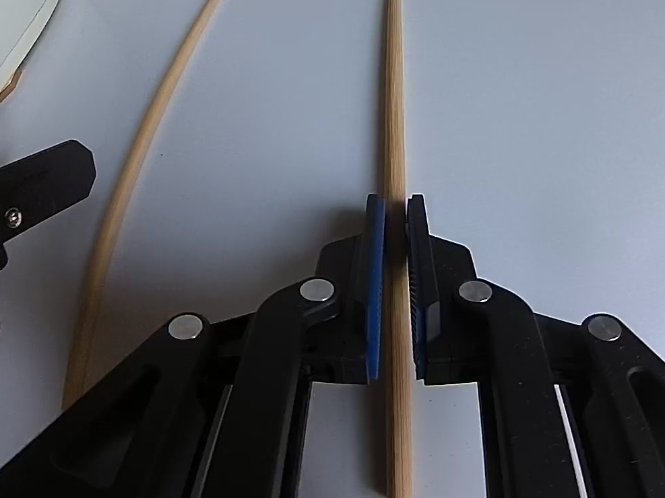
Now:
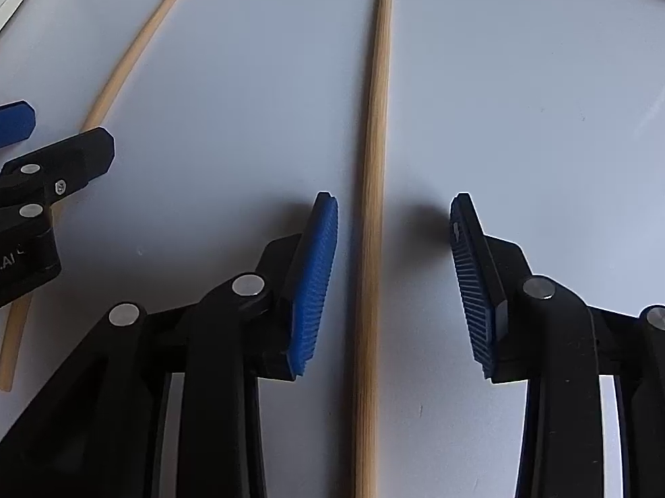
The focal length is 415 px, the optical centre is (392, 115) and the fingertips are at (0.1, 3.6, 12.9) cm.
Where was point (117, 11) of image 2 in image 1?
[151, 26]
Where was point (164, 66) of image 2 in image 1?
[209, 78]
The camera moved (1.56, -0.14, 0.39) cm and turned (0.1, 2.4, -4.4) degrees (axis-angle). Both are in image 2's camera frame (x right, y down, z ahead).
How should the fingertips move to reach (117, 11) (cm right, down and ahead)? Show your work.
Same point in image 1: (151, 26)
Lens distortion: too large to triangulate
Estimated depth ≈ 19.7 cm
Right of the camera ≈ -16.0 cm
Down from the camera ≈ -6.1 cm
Offset = (right, down, depth) − fingertips = (-16.0, -6.1, 19.7) − (0.1, 3.6, 12.9) = (-16.1, -9.7, 6.8) cm
Between the fingers? no
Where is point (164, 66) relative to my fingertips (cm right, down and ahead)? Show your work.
Same point in image 1: (209, 78)
Lens distortion: too large to triangulate
Estimated depth ≈ 16.8 cm
Right of the camera ≈ -10.4 cm
Down from the camera ≈ -2.3 cm
Offset = (right, down, depth) − fingertips = (-10.4, -2.3, 16.8) − (0.1, 3.6, 12.9) = (-10.5, -5.9, 3.9) cm
Between the fingers? no
